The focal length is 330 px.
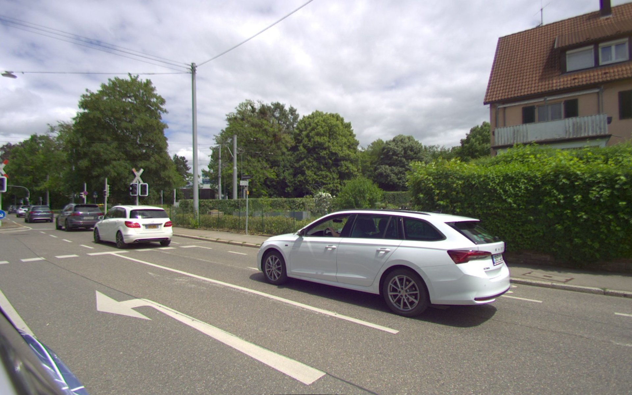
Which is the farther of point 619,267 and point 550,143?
point 550,143

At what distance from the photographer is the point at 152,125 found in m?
40.9

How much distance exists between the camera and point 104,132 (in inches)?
1541

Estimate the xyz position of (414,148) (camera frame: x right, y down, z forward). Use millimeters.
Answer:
(21354, -9680, 68071)

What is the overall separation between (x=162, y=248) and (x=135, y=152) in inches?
1273

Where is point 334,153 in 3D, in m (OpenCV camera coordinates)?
(3.56, -6.38, 50.30)

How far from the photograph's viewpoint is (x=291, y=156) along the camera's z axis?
58482mm

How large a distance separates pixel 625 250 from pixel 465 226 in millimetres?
5762

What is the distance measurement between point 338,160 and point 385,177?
20630 mm

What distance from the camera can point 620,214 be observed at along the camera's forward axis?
7.20 meters

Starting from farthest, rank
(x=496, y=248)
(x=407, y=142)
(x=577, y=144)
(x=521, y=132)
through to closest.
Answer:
(x=407, y=142) > (x=521, y=132) > (x=577, y=144) > (x=496, y=248)

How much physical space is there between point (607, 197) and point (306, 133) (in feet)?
159

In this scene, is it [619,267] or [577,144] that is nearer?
[619,267]

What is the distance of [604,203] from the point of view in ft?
24.1

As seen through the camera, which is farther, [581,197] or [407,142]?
[407,142]

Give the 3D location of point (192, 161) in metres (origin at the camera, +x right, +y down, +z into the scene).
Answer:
(-7.28, -2.06, 20.18)

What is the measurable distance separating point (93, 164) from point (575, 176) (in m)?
45.1

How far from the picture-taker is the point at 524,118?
17.5m

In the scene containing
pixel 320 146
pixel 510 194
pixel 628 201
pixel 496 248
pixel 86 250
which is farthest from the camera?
pixel 320 146

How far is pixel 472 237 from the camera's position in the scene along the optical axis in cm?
415

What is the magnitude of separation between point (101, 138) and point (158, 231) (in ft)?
111

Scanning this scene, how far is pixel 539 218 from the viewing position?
8091 mm

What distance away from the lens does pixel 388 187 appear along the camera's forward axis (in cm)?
7045
